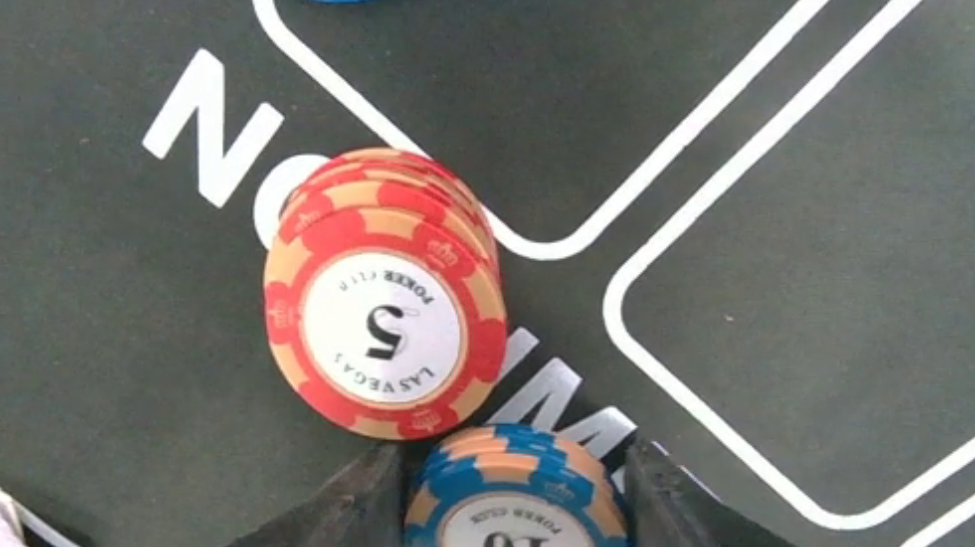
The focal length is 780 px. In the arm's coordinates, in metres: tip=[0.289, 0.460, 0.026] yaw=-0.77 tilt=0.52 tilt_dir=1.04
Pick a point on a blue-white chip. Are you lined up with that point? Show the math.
Blue-white chip: at (518, 544)
Where the gripper would land: (514, 457)
Error right in the picture ≈ 0.003 m
Error up in the picture ≈ -0.006 m
Picture right, in the arm's axes = (cos(yaw), sin(yaw)) = (cos(-0.77), sin(-0.77)) = (0.718, -0.696)
Picture up, in the arm's axes = (-sin(yaw), cos(yaw)) = (0.696, 0.718)
Move = error right × picture right + error up × picture up = 0.003 × (0.718, -0.696) + (-0.006) × (0.696, 0.718) = (-0.002, -0.006) m
Target = tip + move = (0.289, 0.460) + (-0.002, -0.006) = (0.287, 0.454) m
Distance to move = √((-0.002)² + (-0.006)²) = 0.006 m
Lined up (within 0.02 m)? 0.006 < 0.02, so yes
